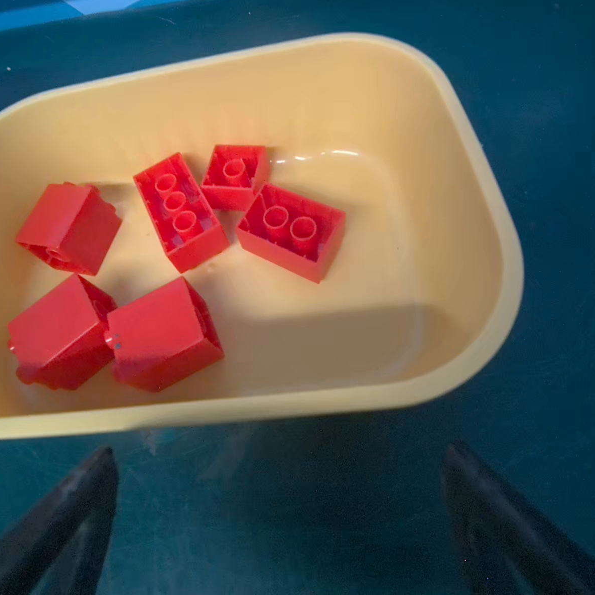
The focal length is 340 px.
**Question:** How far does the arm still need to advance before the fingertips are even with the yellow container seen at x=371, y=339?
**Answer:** 0.077 m

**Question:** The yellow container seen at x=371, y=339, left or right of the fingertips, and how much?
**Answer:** right: 0.051 m

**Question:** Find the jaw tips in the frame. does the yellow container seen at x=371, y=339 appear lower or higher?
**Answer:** higher

